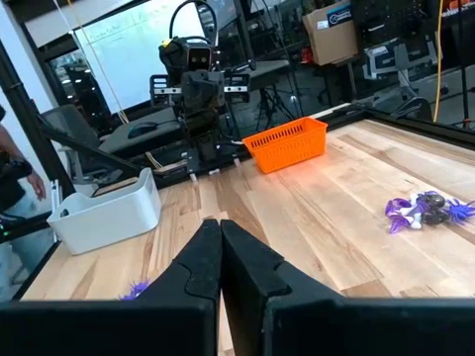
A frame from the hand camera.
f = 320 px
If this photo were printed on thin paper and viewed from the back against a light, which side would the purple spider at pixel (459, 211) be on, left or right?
Left.
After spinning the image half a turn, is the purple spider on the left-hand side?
Yes.
